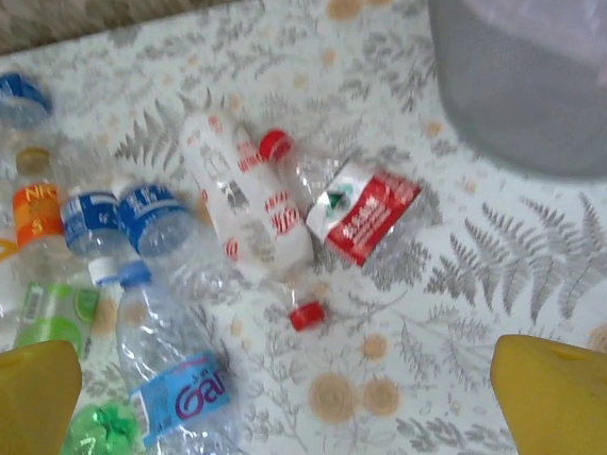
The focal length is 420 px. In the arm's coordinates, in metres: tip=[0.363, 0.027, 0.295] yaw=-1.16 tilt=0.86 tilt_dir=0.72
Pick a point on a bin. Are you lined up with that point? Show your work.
Bin: at (535, 104)
Where the gripper would land if lowered straight down: (396, 355)
Offset right in the picture ≈ 0.111 m
Offset up in the picture ≈ 0.145 m
Picture right, in the arm's axes = (cos(yaw), sin(yaw)) = (cos(-1.16), sin(-1.16)) = (0.399, -0.917)
Picture up, in the arm's axes = (-sin(yaw), cos(yaw)) = (0.917, 0.399)
Move = offset right · picture right + offset up · picture up = 0.111 · (0.399, -0.917) + 0.145 · (0.917, 0.399) = (0.177, -0.044) m
Goal = tip + move = (0.363, 0.027) + (0.177, -0.044) = (0.540, -0.017) m
Distance to move = √(0.177² + (-0.044)²) = 0.182 m
Lined up (within 0.02 m)? 0.182 ≥ 0.02, so no
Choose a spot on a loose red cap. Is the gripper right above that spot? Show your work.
Loose red cap: at (308, 314)
Where the gripper would land if lowered straight down: (396, 355)
Offset right in the picture ≈ -0.067 m
Offset up in the picture ≈ 0.035 m
Picture right, in the arm's axes = (cos(yaw), sin(yaw)) = (cos(-1.16), sin(-1.16)) = (0.399, -0.917)
Picture up, in the arm's axes = (-sin(yaw), cos(yaw)) = (0.917, 0.399)
Move = offset right · picture right + offset up · picture up = -0.067 · (0.399, -0.917) + 0.035 · (0.917, 0.399) = (0.005, 0.075) m
Goal = tip + move = (0.363, 0.027) + (0.005, 0.075) = (0.368, 0.102) m
Distance to move = √(0.005² + 0.075²) = 0.075 m
Lined up (within 0.02 m)? 0.075 ≥ 0.02, so no
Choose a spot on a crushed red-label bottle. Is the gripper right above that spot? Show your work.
Crushed red-label bottle: at (362, 209)
Where the gripper would land if lowered straight down: (396, 355)
Offset right in the picture ≈ -0.012 m
Offset up in the picture ≈ 0.115 m
Picture right, in the arm's axes = (cos(yaw), sin(yaw)) = (cos(-1.16), sin(-1.16)) = (0.399, -0.917)
Picture up, in the arm's axes = (-sin(yaw), cos(yaw)) = (0.917, 0.399)
Move = offset right · picture right + offset up · picture up = -0.012 · (0.399, -0.917) + 0.115 · (0.917, 0.399) = (0.101, 0.057) m
Goal = tip + move = (0.363, 0.027) + (0.101, 0.057) = (0.464, 0.084) m
Distance to move = √(0.101² + 0.057²) = 0.116 m
Lined up (within 0.02 m)? 0.116 ≥ 0.02, so no
